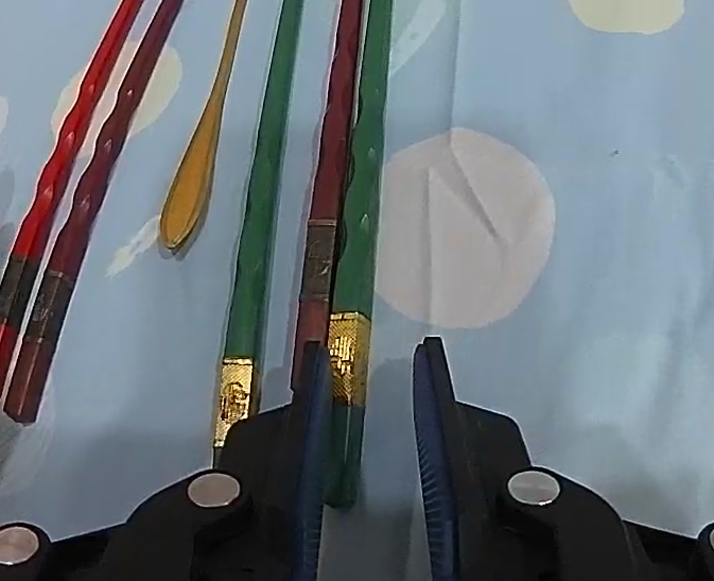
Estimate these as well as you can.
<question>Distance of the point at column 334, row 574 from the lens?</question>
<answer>12.1 cm</answer>
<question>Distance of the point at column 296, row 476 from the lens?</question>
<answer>8.6 cm</answer>
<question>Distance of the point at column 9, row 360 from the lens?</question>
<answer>15.8 cm</answer>
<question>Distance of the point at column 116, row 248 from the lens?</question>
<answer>16.4 cm</answer>
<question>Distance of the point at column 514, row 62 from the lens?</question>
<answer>15.8 cm</answer>
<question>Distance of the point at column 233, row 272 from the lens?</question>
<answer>15.3 cm</answer>
